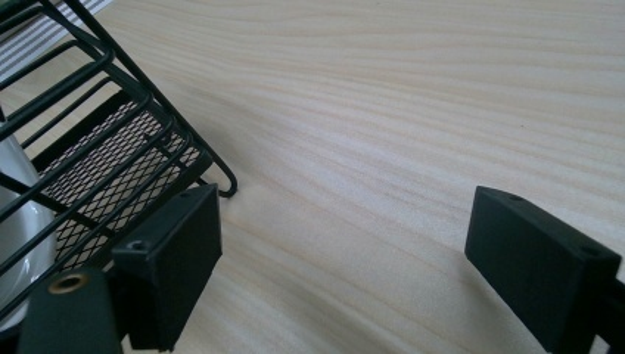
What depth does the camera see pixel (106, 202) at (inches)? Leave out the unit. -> 6.3
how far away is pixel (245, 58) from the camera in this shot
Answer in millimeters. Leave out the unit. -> 208
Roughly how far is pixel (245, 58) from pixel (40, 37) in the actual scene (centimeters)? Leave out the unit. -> 26.3
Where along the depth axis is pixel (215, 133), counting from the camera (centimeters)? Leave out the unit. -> 17.8
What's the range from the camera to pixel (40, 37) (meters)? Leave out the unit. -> 0.320
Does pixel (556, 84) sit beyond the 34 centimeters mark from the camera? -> No
